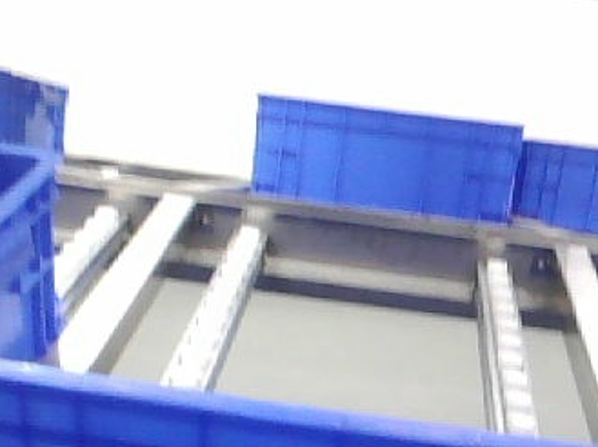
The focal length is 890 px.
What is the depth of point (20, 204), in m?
0.629
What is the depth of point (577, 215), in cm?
160.9
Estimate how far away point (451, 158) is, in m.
1.331
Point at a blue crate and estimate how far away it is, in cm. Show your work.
Pixel: (338, 155)
Edges: (256, 144), (512, 176)
Size in pixels = sqrt((512 - 256)^2 + (176 - 144)^2) = 258 px
Physical size ≈ 38.6 cm
Depth = focal length * physical size / size in pixels = 890 * 38.6 / 258 = 133.2 cm
